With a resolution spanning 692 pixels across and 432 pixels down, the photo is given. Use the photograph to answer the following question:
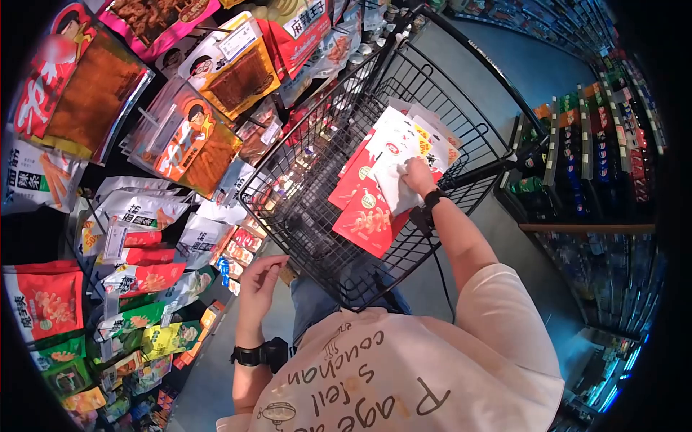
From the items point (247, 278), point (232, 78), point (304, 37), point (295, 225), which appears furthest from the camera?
point (295, 225)

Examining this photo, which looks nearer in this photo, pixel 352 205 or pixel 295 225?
pixel 352 205

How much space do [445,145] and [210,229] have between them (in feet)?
2.665

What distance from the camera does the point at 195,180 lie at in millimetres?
419

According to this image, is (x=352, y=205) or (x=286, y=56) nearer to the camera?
(x=286, y=56)

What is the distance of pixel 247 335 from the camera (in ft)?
0.930

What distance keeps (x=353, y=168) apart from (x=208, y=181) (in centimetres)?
37.0

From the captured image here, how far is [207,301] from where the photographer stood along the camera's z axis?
1.041m

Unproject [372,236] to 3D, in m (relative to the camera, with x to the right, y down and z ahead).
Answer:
(0.102, 0.085, 0.601)

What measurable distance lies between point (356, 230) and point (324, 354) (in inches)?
14.98

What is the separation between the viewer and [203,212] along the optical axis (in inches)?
24.09

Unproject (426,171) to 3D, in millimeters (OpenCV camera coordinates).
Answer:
(218, -81, 493)

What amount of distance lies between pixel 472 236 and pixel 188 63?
55.4 centimetres

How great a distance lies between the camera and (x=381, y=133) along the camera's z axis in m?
0.571

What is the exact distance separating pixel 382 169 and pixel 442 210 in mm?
233

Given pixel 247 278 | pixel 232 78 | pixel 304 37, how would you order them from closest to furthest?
1. pixel 247 278
2. pixel 232 78
3. pixel 304 37

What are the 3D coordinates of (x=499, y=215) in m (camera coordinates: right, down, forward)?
(1.290, 0.082, 1.381)

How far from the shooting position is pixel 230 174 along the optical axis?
0.635 metres

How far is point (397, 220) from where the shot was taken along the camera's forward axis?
597mm

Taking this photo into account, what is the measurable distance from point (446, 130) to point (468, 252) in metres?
0.377

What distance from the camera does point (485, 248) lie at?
0.273 m

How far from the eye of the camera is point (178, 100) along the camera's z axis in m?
0.289
